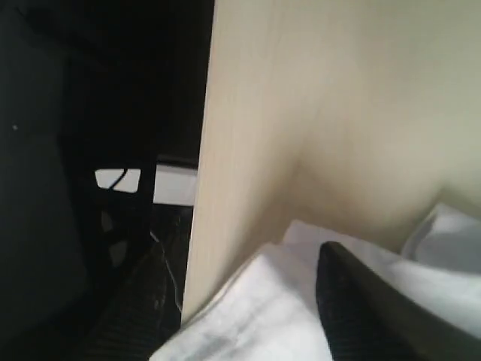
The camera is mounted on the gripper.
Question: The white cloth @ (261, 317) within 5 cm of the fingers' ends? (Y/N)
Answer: N

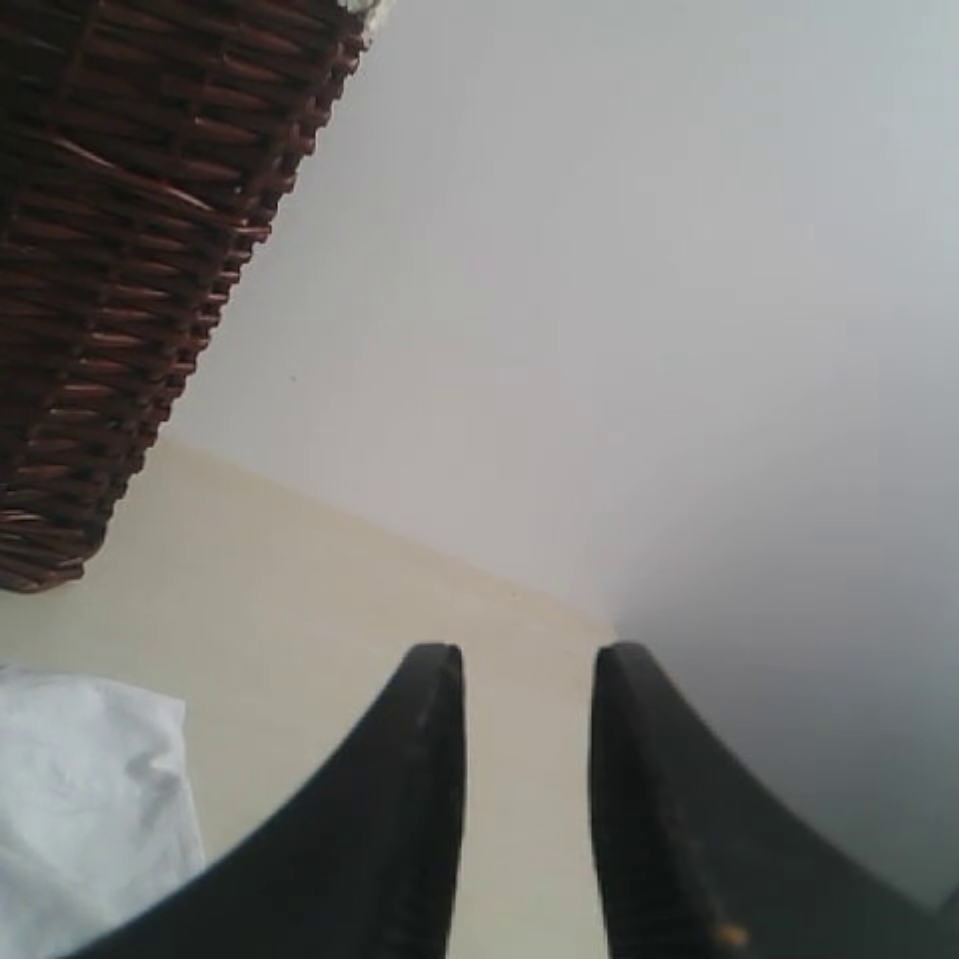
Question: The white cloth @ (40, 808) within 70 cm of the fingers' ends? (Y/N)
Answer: Y

